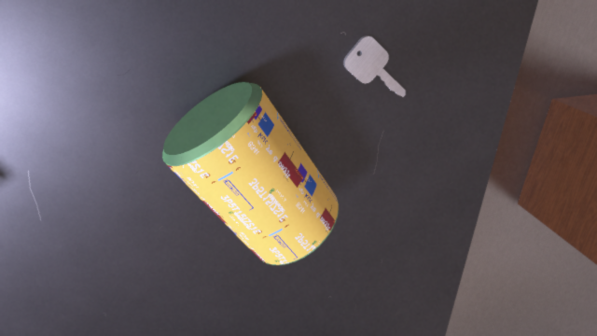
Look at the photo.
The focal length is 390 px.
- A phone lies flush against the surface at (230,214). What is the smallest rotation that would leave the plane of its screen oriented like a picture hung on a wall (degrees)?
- 53 degrees
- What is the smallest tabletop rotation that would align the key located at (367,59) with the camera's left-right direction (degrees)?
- 41 degrees
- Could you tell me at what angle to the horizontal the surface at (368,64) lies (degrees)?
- 0 degrees
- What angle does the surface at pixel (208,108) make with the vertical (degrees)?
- 0 degrees
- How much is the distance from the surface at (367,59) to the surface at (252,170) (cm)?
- 13 cm
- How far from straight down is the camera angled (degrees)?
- 32 degrees
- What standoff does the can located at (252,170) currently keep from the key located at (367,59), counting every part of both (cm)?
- 6 cm
